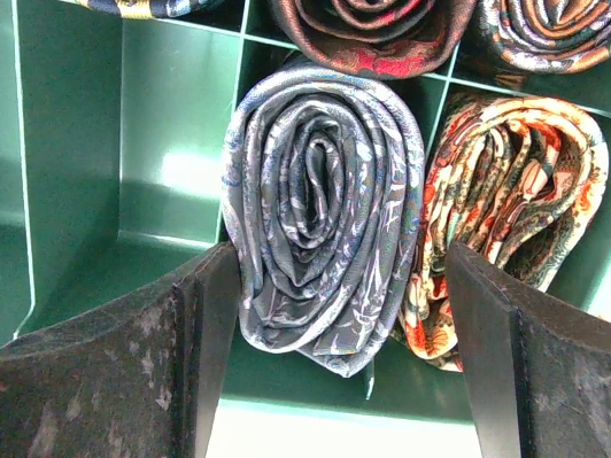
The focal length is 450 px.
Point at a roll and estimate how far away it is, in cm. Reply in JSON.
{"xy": [323, 181], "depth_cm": 15.2}
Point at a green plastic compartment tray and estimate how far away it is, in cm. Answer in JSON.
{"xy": [108, 109], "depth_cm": 17.9}
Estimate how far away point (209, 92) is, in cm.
18.9
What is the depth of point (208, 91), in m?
0.189
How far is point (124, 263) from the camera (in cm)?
19.0
